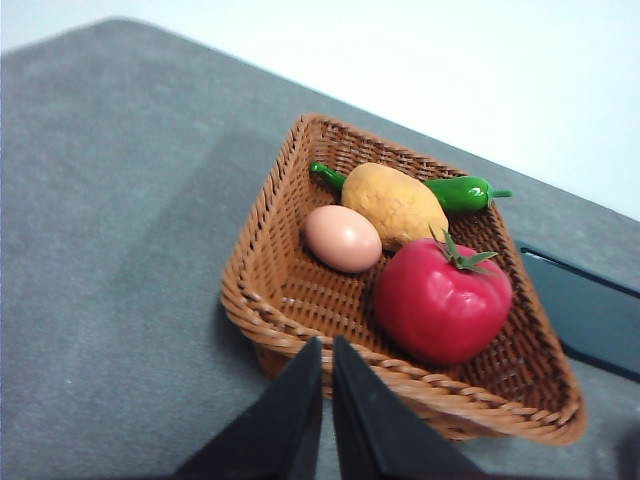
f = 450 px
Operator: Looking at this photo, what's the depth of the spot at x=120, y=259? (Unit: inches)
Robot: It's 10.8 in away.
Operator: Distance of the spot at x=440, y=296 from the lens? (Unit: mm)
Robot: It's about 252 mm away.
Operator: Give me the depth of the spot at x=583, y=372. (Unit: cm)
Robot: About 37.6 cm.
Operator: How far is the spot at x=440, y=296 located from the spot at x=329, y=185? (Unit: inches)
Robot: Looks like 7.6 in.
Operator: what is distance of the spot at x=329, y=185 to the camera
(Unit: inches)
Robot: 16.3 in.
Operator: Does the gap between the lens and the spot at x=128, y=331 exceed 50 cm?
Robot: No
